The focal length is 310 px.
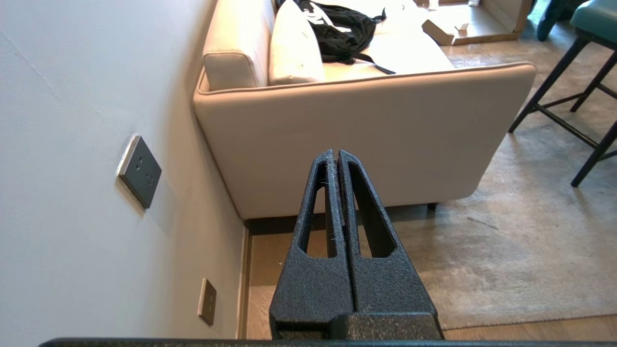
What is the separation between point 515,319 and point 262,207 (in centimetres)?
89.2

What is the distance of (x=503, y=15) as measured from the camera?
6.880ft

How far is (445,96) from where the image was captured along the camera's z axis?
76.2 cm

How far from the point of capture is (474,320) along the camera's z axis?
1004 mm

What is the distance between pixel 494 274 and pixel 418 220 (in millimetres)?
312

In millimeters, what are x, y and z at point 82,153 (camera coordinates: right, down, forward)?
(-266, -33, 368)

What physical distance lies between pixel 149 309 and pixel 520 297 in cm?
111.6

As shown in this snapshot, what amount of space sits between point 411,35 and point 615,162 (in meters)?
1.05

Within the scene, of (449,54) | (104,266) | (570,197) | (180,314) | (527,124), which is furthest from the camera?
(449,54)

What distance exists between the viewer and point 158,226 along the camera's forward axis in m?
0.54

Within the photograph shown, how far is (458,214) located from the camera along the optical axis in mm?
1247

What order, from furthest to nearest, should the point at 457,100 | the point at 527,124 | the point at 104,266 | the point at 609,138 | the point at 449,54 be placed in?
the point at 449,54 → the point at 527,124 → the point at 609,138 → the point at 457,100 → the point at 104,266

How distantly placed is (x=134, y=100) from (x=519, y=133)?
5.397 ft

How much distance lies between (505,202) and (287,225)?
0.89m

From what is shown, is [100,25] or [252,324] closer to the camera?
[100,25]

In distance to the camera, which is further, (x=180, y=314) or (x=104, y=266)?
(x=180, y=314)

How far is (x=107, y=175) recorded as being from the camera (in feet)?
1.35

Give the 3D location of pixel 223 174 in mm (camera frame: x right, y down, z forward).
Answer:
(-245, -19, 917)

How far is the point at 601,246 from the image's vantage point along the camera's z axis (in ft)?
3.69

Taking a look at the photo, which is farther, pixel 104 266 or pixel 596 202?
pixel 596 202

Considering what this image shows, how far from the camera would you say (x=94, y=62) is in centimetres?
40.5

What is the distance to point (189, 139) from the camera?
709mm

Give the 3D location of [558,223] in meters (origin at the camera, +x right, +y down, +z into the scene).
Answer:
(0.965, 0.164, 1.194)
